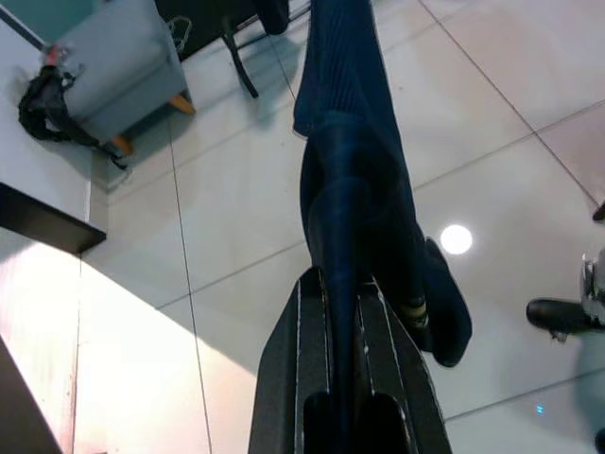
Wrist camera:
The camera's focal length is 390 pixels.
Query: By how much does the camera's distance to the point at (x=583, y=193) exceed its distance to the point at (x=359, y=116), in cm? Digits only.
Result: 77.5
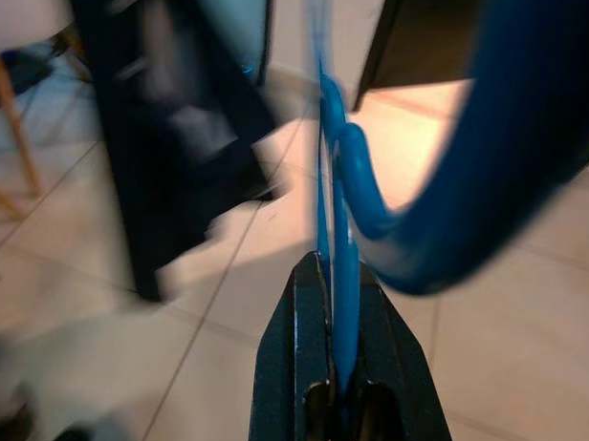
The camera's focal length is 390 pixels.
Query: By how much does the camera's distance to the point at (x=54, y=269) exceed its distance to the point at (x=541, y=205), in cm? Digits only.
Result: 84.3
